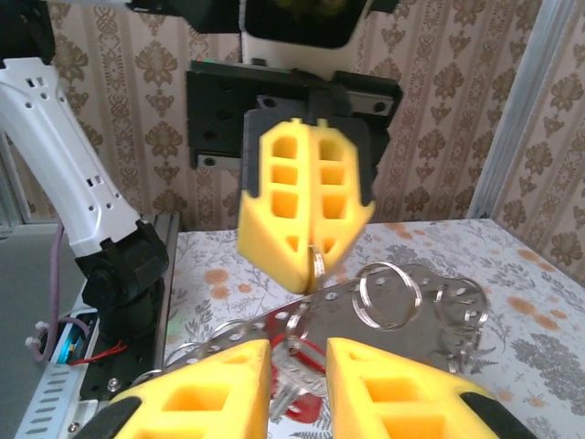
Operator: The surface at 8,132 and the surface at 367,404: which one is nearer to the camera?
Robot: surface at 367,404
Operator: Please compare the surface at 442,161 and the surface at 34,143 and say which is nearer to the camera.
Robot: surface at 34,143
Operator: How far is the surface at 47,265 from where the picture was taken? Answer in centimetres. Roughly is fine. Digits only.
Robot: 57
